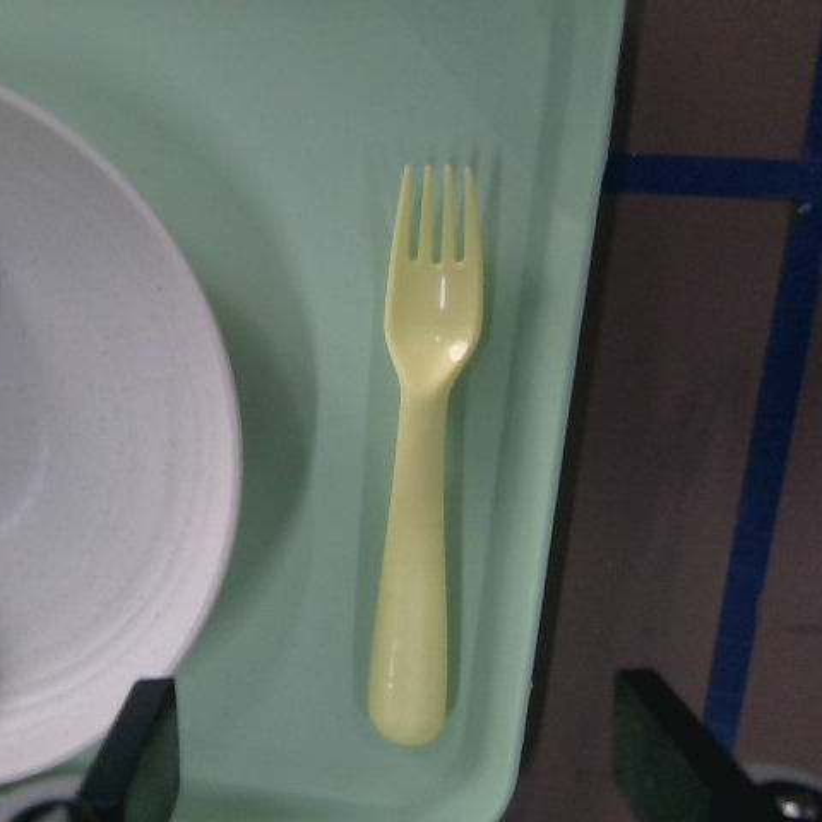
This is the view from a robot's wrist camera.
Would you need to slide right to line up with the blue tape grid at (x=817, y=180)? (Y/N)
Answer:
Y.
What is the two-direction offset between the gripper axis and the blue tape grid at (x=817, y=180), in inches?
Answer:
4.3 inches right, then 4.4 inches up.
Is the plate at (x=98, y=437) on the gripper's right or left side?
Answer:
Left.
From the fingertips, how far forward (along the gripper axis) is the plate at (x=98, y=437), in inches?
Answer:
About 2.8 inches.
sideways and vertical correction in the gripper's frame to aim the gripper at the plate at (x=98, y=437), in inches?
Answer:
3.1 inches left, then 1.7 inches up.
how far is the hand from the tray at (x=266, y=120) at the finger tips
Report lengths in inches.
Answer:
About 5.8 inches.
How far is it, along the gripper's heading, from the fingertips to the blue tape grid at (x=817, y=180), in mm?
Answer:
About 50 millimetres.
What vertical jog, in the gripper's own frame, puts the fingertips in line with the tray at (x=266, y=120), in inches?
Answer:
5.1 inches up.
